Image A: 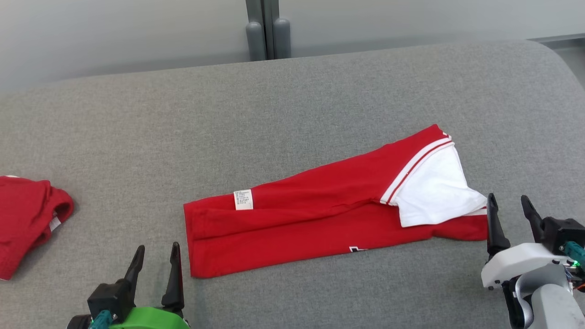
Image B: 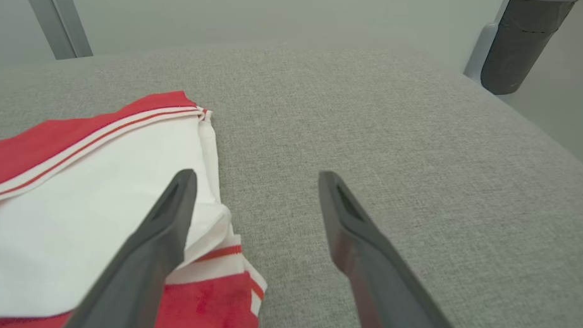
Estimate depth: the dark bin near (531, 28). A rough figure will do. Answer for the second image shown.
882 millimetres

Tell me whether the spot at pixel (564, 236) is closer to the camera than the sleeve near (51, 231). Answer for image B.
No

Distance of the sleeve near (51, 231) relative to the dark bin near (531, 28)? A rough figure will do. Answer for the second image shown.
1129 millimetres

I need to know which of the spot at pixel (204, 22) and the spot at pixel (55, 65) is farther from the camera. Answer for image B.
The spot at pixel (204, 22)

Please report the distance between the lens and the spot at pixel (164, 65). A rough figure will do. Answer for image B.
313 millimetres

